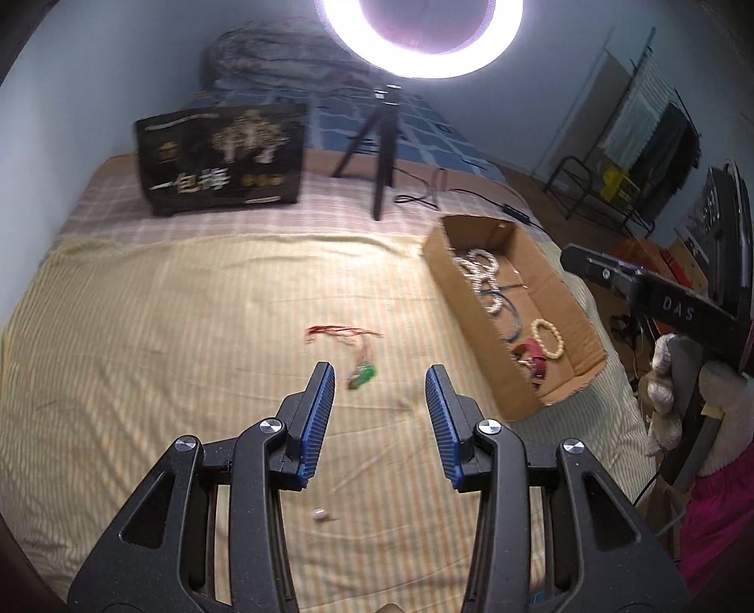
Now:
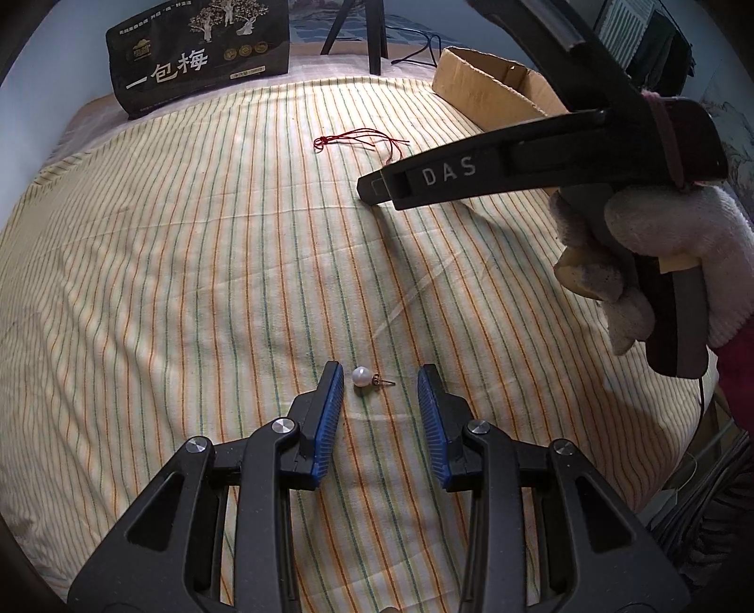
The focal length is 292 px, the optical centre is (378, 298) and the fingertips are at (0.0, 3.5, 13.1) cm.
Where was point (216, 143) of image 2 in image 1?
[230, 304]
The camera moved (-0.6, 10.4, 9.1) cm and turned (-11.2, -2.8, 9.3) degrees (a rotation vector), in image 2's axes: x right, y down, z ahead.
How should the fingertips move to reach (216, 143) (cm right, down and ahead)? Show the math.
Same point in image 1: (230, 304)
Lens distortion: too large to triangulate
Depth by eye ≈ 18.8 cm
Right of the camera ≈ -13.4 cm
Down from the camera ≈ -12.8 cm
From the fingertips = (right, down, depth) − fingertips = (-13.4, -12.8, 18.8) − (0.0, 3.5, 13.1) = (-13.4, -16.3, 5.7) cm
Between the fingers? no
